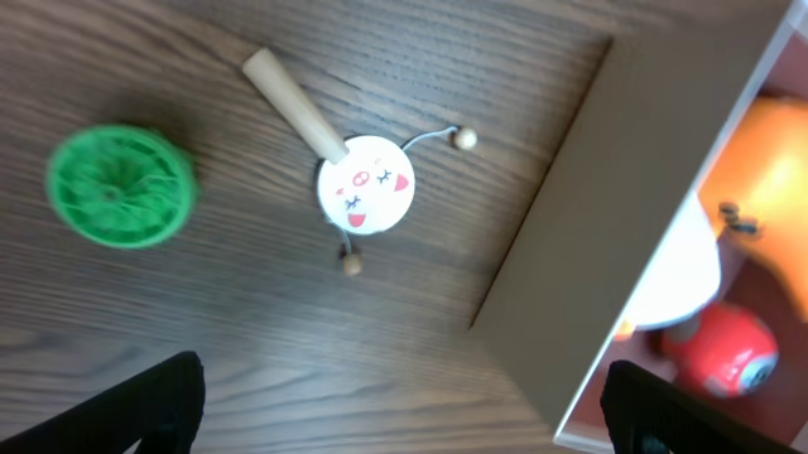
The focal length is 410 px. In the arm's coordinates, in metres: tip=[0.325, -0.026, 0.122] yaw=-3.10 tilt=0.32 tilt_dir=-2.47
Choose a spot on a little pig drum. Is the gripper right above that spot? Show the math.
Little pig drum: pixel (366, 186)
Spot straight below the gripper: (338, 227)
Offset right in the picture ≈ 0.014 m
Offset up in the picture ≈ 0.023 m
Picture right, in the arm's axes = (cos(yaw), sin(yaw)) = (cos(-3.10), sin(-3.10)) = (-0.999, -0.042)
Picture up, in the arm's axes = (-sin(yaw), cos(yaw)) = (0.042, -0.999)
Move = offset right × picture right + offset up × picture up = 0.014 × (-0.999, -0.042) + 0.023 × (0.042, -0.999) = (-0.013, -0.024) m
Target = tip + move = (0.325, -0.026) + (-0.013, -0.024) = (0.312, -0.050) m
Length of the move = √((-0.013)² + (-0.024)²) = 0.027 m
Lined up (within 0.02 m)? 0.027 ≥ 0.02, so no
